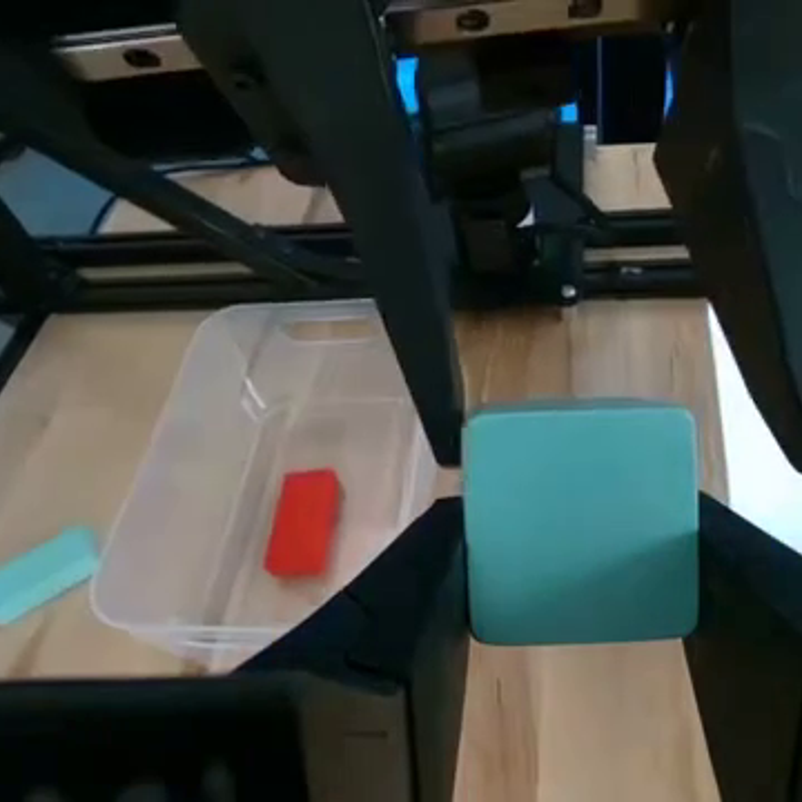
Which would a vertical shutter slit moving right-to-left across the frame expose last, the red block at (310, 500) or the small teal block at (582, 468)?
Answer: the red block
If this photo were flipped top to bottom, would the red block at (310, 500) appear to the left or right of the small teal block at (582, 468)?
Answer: left
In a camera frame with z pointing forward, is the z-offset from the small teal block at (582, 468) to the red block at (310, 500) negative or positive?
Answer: positive
